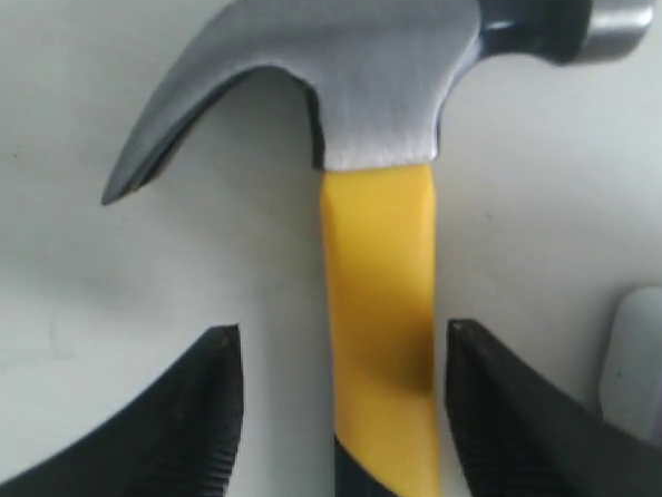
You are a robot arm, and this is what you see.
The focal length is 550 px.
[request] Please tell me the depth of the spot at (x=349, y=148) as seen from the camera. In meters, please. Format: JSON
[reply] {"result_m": 0.103}
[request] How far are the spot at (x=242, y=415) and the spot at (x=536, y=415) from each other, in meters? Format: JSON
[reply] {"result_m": 0.064}
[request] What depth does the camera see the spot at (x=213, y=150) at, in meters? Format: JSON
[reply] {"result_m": 0.131}
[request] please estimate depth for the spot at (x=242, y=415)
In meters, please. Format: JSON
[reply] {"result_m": 0.120}
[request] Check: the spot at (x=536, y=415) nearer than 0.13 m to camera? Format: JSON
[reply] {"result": true}
